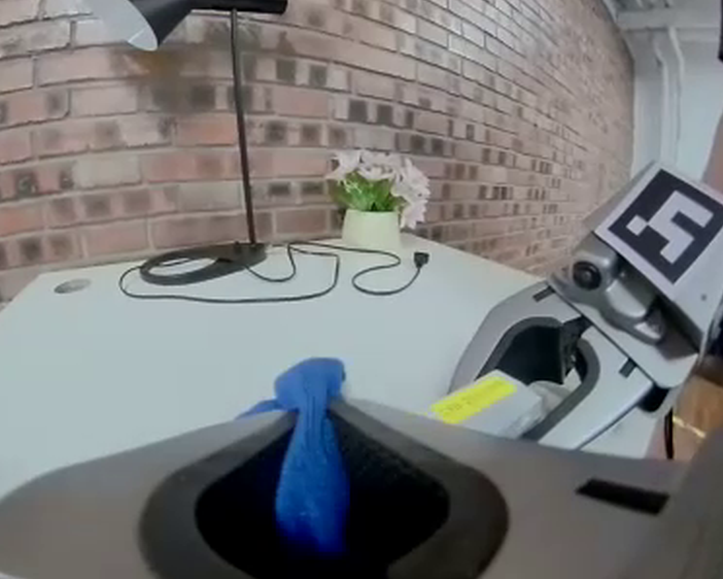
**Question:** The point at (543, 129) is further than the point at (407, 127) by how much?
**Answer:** 38.2 cm

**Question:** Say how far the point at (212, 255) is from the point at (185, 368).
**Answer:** 27.3 cm

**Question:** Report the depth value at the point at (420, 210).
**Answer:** 54.7 cm

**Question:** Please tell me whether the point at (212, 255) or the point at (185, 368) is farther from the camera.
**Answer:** The point at (212, 255)

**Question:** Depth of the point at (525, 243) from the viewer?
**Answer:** 121.5 cm

